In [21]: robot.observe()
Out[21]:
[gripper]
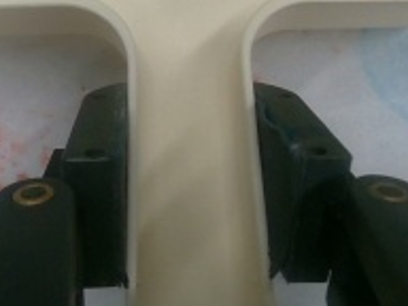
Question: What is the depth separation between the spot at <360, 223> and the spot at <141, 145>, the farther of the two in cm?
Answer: Approximately 3.5 cm

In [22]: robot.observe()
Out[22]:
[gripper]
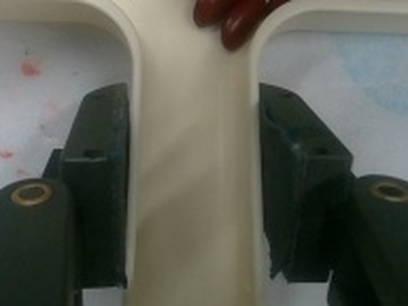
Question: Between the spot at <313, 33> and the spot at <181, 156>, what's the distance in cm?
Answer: Approximately 4.4 cm

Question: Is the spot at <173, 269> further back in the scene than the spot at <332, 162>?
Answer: Yes

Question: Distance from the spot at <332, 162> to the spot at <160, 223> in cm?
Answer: Approximately 4.1 cm

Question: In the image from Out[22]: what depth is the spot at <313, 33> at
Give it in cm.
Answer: Approximately 11.4 cm

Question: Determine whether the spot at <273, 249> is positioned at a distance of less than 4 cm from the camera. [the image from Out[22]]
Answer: No

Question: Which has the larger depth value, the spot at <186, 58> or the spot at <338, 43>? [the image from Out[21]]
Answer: The spot at <338, 43>

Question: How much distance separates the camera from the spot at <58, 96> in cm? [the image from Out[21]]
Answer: Approximately 12.2 cm

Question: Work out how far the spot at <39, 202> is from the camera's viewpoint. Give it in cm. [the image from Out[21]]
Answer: Approximately 7.0 cm

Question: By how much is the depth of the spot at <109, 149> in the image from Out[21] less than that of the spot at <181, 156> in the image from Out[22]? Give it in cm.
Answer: 2.7 cm

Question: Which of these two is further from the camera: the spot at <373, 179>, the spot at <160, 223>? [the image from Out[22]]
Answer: The spot at <160, 223>

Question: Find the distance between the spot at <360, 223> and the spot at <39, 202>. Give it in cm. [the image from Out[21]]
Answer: Approximately 4.9 cm

